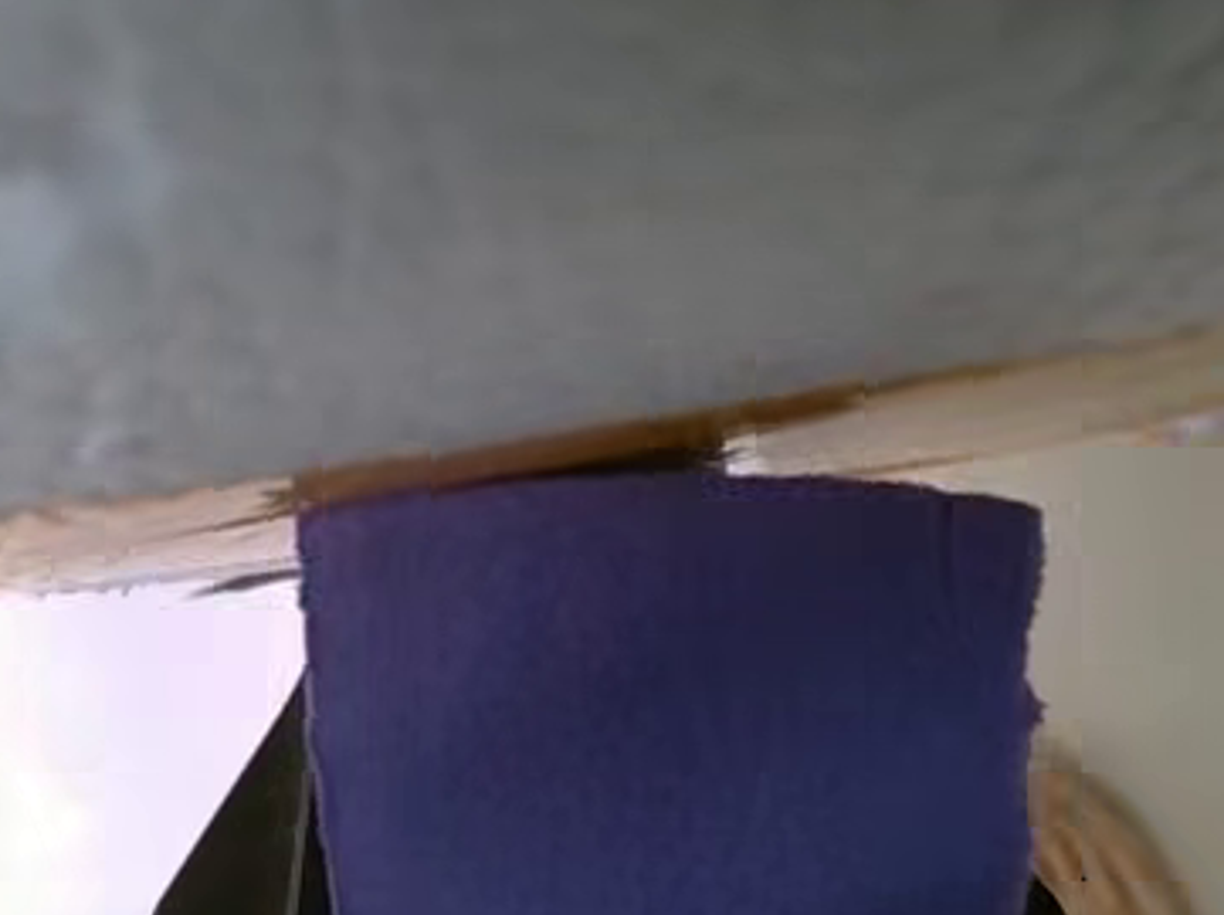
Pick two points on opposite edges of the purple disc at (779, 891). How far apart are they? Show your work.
True size ≈ 3.3 cm
Endpoints: (330, 891), (1025, 891)
Apparent size = 1025 - 330 = 695 px
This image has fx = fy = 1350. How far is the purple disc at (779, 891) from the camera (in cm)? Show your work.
Distance from the camera = focal length × true size / apparent size = 1350 × 3.3 / 695 = 6.4 cm
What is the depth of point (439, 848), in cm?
6.0
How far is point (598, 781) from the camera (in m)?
0.060
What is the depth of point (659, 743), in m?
0.060
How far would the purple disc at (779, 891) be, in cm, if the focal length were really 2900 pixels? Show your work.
Distance from the camera = focal length × true size / apparent size = 2900 × 3.3 / 695 = 13.8 cm
